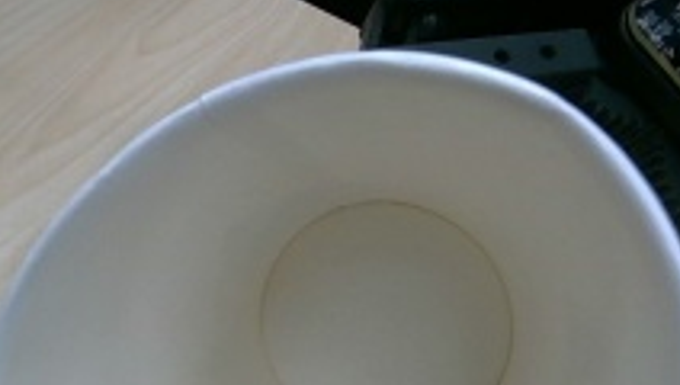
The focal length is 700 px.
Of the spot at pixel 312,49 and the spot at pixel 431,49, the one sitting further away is the spot at pixel 312,49.
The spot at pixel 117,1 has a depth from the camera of 353 mm.
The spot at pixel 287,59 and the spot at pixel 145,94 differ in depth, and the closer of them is the spot at pixel 145,94.
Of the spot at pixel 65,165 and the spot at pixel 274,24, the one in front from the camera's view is the spot at pixel 65,165.
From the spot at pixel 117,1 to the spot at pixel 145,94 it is 76 mm.
